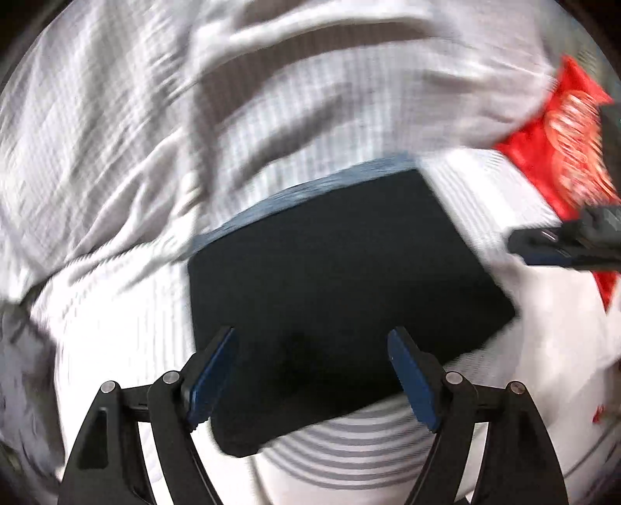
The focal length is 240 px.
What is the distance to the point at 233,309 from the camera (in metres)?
0.24

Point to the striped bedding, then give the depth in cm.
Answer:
[272,116], 26.3 cm

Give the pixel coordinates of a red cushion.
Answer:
(562, 155)

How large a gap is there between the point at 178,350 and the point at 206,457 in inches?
5.24

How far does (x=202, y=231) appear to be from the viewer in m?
0.30

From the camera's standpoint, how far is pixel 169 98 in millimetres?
210

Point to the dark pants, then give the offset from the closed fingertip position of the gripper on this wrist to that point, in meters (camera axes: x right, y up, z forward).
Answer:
(341, 279), offset (0.033, 0.019, 0.114)

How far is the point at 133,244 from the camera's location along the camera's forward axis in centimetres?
29.6

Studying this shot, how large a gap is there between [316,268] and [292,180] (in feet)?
0.44

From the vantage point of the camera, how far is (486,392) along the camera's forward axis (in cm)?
6.1

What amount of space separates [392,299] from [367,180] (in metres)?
0.17

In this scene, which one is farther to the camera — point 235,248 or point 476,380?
point 235,248

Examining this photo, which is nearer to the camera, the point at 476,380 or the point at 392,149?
the point at 476,380

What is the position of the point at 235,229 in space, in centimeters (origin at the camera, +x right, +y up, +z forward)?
(-9.4, 4.4, 28.9)

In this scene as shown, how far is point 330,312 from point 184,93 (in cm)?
30.5

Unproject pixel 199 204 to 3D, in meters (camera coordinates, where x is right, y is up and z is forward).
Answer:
(-0.155, 0.083, 0.301)

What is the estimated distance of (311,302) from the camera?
238 millimetres

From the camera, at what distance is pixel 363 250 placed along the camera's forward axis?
0.837ft

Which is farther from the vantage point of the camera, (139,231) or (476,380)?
(139,231)

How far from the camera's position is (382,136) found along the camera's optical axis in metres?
0.32
